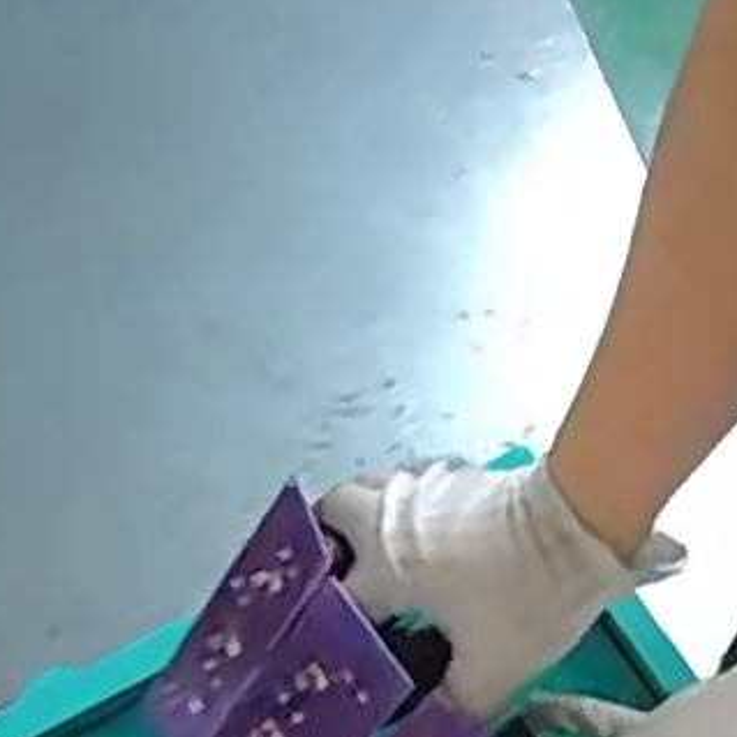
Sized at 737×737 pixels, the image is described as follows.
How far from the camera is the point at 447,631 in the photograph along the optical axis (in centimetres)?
52.2

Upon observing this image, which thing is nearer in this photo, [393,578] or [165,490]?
[393,578]

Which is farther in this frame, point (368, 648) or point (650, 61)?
point (650, 61)

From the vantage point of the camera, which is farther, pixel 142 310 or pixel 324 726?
pixel 142 310

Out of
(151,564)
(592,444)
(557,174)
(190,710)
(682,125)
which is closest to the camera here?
(682,125)

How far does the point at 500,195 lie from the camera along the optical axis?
1.598 m

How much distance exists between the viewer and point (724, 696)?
1.594 feet

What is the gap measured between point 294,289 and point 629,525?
0.999m

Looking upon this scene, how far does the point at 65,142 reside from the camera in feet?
6.488

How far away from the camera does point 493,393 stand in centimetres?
146.8

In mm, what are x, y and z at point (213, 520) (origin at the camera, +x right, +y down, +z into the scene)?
(-153, 151, 1376)

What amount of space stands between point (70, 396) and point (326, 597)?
96.6 centimetres

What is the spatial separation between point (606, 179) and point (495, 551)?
117.9 centimetres

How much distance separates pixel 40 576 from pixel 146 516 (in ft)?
0.392

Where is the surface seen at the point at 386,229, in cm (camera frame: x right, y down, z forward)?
(2.1, -15.6, 154.7)

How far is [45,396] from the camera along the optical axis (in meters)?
1.475

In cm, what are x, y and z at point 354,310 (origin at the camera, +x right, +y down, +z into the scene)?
(-1.5, -6.2, 147.8)

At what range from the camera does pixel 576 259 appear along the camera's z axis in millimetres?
1565

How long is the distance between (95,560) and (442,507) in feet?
2.973

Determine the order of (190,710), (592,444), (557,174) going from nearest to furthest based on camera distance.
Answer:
(592,444)
(190,710)
(557,174)

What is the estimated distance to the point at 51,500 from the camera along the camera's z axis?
1.420 metres

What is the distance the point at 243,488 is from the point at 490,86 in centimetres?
63.6

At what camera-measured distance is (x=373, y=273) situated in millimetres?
1508
